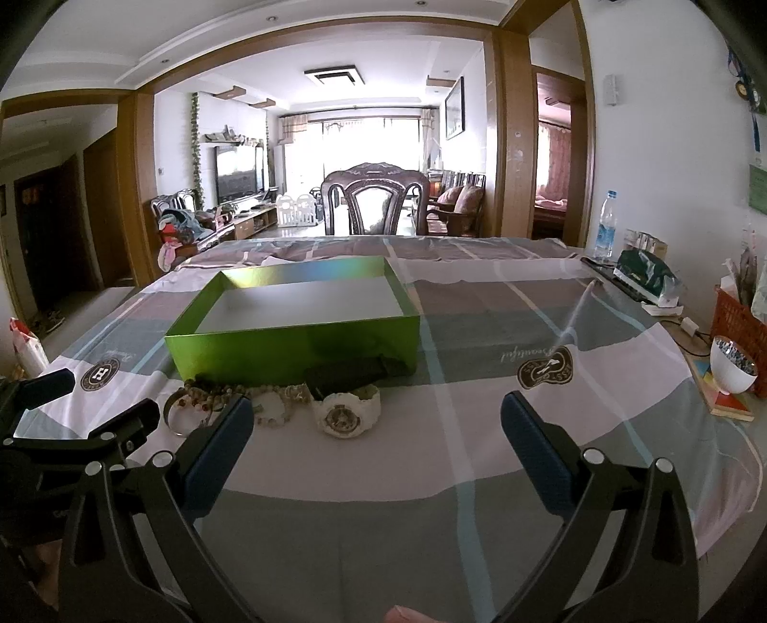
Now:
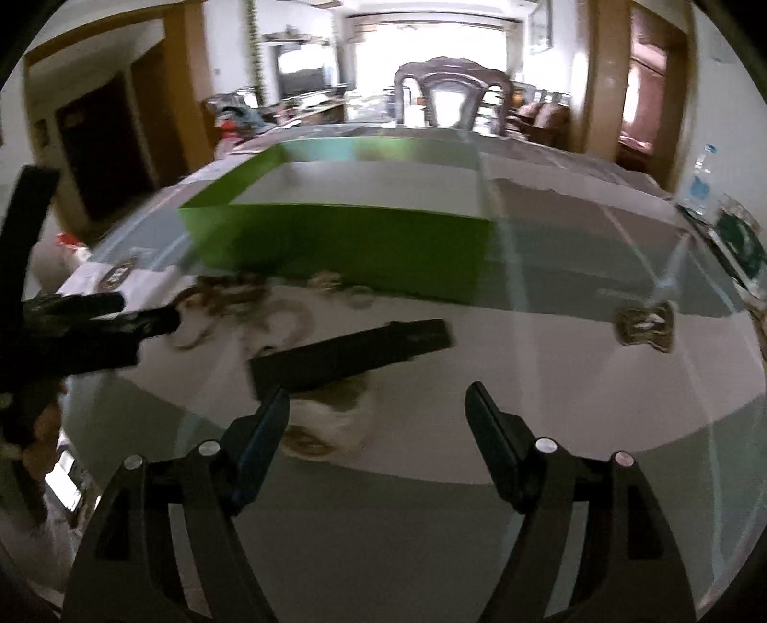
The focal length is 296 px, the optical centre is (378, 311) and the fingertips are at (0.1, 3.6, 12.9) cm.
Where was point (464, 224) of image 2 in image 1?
[392, 323]
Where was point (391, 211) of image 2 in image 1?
[331, 325]
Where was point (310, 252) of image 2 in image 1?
[274, 363]
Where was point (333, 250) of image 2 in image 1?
[292, 359]
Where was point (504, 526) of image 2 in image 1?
[453, 530]
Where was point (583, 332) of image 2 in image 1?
[490, 388]
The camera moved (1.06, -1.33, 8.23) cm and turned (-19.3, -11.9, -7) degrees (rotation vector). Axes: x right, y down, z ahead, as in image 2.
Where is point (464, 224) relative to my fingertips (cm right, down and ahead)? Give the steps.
Same point in image 1: (392, 323)
Lens distortion: too large to triangulate
Estimated depth: about 18.1 cm
Right of the camera: about 5.6 cm
Down from the camera: about -5.6 cm
Offset = (right, down, depth) - fingertips = (5.6, -5.6, 18.1) - (0.1, 3.6, 12.9) = (5.5, -9.2, 5.2) cm
Between the fingers? no
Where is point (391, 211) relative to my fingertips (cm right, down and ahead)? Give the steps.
Same point in image 1: (331, 325)
Lens distortion: too large to triangulate
Estimated depth: about 18.7 cm
Right of the camera: about 0.8 cm
Down from the camera: about -6.6 cm
Offset = (right, down, depth) - fingertips = (0.8, -6.6, 18.7) - (0.1, 3.6, 12.9) = (0.7, -10.2, 5.8) cm
Between the fingers? no
